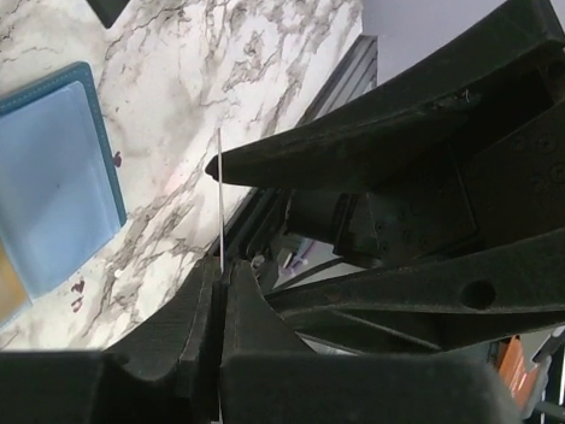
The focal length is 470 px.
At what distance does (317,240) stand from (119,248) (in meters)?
0.256

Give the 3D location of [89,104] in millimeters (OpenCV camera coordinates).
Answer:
(-103, -58, 244)

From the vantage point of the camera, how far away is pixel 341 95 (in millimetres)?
622

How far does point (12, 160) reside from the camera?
20.1 centimetres

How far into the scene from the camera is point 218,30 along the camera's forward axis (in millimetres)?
343

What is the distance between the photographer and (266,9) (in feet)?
1.311

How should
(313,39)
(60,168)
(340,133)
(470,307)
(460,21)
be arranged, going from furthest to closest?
1. (460,21)
2. (313,39)
3. (60,168)
4. (340,133)
5. (470,307)

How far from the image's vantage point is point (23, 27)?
203 millimetres

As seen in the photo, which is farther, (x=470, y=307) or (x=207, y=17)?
(x=207, y=17)

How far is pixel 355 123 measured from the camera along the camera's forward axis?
167 millimetres

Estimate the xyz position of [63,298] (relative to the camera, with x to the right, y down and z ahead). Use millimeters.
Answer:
(-127, 50, 264)

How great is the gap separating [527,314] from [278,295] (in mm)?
74

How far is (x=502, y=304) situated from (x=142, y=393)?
0.382ft

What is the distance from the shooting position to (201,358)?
73 mm

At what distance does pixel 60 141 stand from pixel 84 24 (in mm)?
63

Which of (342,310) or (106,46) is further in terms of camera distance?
(106,46)

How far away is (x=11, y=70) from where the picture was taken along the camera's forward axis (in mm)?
202

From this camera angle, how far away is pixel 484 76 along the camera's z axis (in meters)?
0.152

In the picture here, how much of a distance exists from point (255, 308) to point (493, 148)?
0.362 feet

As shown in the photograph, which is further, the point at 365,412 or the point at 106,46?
the point at 106,46

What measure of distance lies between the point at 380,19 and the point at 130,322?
1.761 feet

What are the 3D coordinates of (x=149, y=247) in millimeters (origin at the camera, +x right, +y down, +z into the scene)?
(-94, 25, 329)

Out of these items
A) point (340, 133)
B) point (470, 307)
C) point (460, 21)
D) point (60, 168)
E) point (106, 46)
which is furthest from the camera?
point (460, 21)
